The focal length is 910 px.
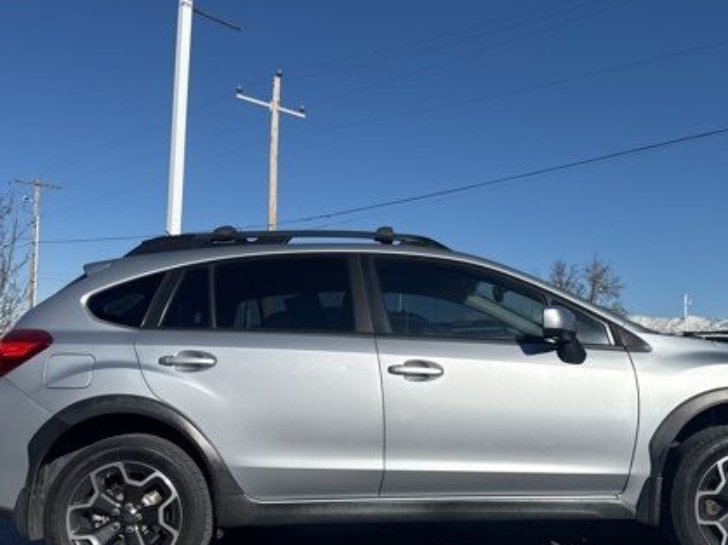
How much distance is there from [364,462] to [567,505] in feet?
3.53

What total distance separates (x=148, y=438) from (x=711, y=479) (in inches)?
113

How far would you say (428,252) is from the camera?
4.98 meters

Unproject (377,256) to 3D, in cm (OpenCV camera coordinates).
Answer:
(8, -9, 496)

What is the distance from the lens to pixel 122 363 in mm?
4640

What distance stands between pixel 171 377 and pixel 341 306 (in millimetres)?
936

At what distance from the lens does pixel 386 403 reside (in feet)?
15.0

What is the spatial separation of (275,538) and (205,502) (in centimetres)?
137

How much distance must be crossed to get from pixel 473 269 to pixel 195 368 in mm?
1556

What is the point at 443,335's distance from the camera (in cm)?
474

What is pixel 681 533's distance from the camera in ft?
14.7

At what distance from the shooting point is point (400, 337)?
4702 mm

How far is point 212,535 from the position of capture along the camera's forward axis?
4733mm

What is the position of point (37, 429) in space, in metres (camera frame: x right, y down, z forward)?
(-1.61, 0.78, 4.59)

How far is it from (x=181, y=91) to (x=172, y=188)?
1.47m

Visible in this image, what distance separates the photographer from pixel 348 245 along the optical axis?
16.5ft

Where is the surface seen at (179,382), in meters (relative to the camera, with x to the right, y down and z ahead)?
(-0.92, 0.55, 4.60)

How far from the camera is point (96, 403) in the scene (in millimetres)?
4576
